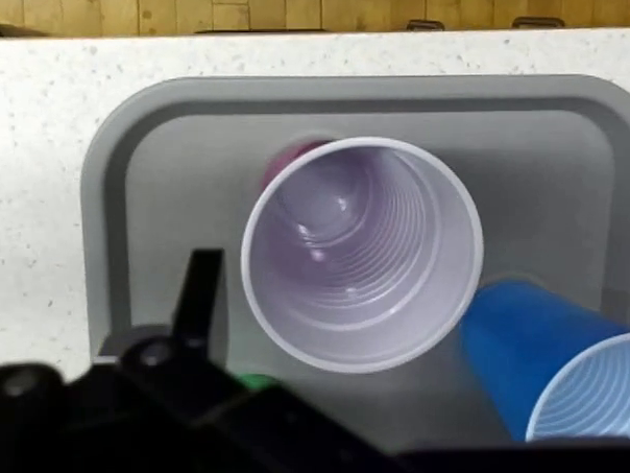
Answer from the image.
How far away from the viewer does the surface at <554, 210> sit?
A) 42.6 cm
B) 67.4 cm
A
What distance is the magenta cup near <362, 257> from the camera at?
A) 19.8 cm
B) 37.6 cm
B
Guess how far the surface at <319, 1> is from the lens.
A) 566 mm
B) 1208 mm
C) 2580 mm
B
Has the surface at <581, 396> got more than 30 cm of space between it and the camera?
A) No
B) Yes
B
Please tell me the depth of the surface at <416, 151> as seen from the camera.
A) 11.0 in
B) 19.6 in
A
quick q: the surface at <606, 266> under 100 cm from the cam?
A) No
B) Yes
B
